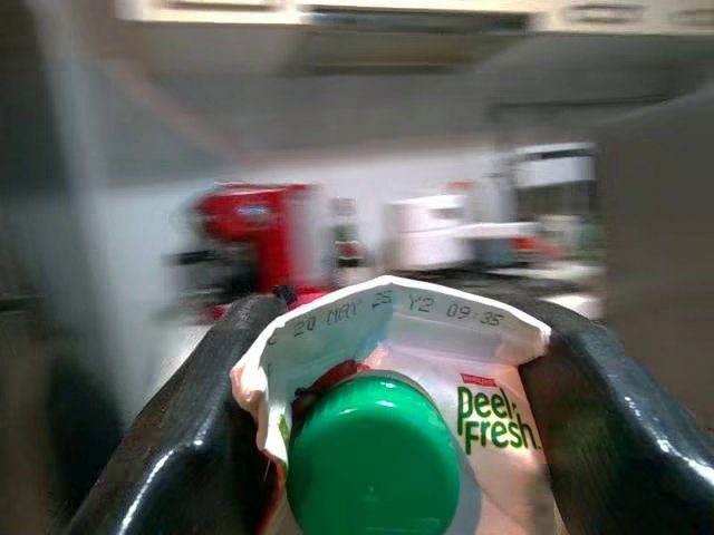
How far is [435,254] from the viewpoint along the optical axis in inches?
40.42

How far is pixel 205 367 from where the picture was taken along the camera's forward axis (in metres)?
0.066

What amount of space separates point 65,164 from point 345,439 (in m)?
1.099

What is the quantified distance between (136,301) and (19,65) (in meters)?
0.515

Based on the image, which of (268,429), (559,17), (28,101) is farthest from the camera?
(559,17)

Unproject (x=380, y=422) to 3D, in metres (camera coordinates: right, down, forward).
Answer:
(0.003, 0.022, 0.065)

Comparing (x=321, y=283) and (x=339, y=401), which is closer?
(x=339, y=401)

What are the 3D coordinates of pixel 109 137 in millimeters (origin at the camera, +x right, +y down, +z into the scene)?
(-549, -285, 979)

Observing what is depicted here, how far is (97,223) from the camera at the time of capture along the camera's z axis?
980 mm

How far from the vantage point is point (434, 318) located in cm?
8.1

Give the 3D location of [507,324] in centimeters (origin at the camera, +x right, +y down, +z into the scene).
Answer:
(2.6, 1.0, 7.9)

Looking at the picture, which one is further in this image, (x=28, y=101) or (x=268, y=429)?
(x=28, y=101)

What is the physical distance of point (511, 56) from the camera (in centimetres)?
121.2

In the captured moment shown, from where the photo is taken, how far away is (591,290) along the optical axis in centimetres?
84.7

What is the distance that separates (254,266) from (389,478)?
946 mm

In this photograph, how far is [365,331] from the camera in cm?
8.0

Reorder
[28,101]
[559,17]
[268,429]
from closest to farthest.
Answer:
[268,429] → [28,101] → [559,17]

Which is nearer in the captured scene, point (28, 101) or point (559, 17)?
point (28, 101)

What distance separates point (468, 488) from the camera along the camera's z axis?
0.248 feet

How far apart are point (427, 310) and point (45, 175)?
3.374ft

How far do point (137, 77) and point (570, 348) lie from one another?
1148mm

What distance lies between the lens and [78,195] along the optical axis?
0.957 metres

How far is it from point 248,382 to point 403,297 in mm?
31
